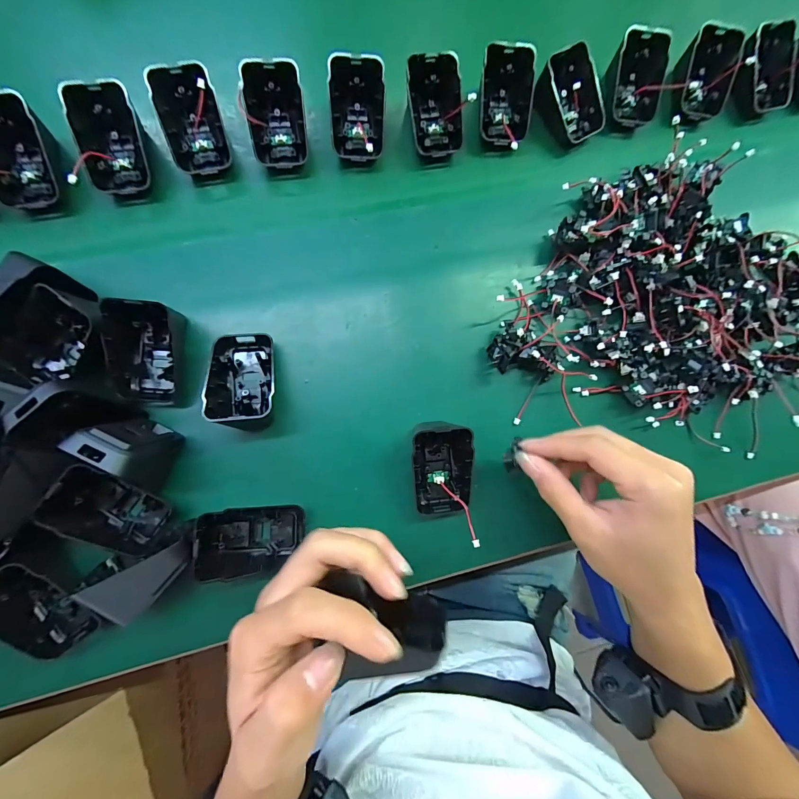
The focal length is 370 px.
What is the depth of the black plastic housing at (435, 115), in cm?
31.0
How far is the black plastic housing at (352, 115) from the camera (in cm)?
30.3
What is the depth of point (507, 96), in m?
0.301
